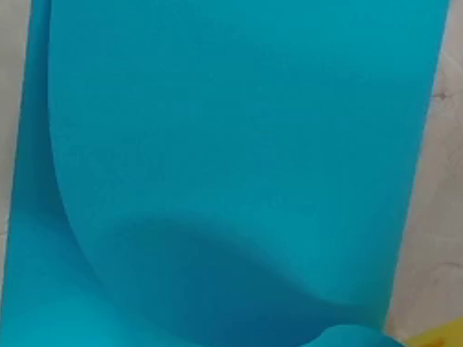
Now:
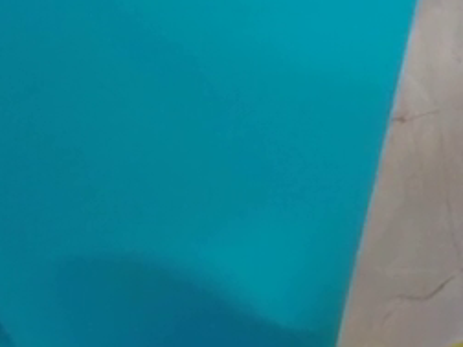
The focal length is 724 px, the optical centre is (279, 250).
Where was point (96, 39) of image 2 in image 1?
[167, 26]
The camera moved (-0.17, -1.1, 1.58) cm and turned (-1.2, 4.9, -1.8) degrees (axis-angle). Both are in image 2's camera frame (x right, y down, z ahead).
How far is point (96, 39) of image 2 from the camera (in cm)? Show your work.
Match in image 1: (167, 26)
Lens distortion: small
With the camera's turn undone = (167, 26) rotated by (1.2, -4.9, 1.8) degrees = (109, 1)
Disparity in y = 1 - 39 = -38 px
Pixels from centre = 1 - 250 = -249 px
Depth = (focal length · move down - pixels from centre · move ahead) / disparity = (724 · (-1.1) - (-249) · 1.58) / (-38) = (-796.4 - (-393.42)) / (-38) = -402.98 / (-38) = 10.6 cm
